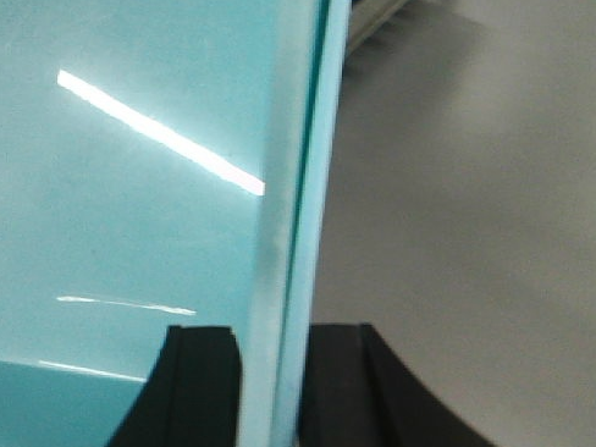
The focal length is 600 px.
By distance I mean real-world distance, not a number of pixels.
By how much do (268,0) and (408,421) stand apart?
14.4 centimetres

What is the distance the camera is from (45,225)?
0.202 meters

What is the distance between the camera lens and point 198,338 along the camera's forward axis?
0.334ft

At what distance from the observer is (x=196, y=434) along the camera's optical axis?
0.082m

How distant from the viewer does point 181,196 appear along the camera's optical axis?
0.655 ft

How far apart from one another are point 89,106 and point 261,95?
0.057 metres

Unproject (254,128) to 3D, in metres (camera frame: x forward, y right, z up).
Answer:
(0.192, -0.014, 0.030)

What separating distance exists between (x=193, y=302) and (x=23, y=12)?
0.110 meters

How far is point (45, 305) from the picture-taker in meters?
0.209

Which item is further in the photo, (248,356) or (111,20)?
(111,20)

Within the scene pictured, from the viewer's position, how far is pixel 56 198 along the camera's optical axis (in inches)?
7.91

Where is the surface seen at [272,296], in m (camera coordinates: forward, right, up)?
(0.097, -0.004, -0.012)

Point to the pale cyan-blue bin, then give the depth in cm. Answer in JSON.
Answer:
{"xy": [60, 75], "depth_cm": 19.3}

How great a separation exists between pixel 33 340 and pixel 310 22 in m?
0.167

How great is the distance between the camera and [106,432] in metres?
0.209

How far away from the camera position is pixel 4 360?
0.213 m

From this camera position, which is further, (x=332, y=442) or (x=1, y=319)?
(x=1, y=319)
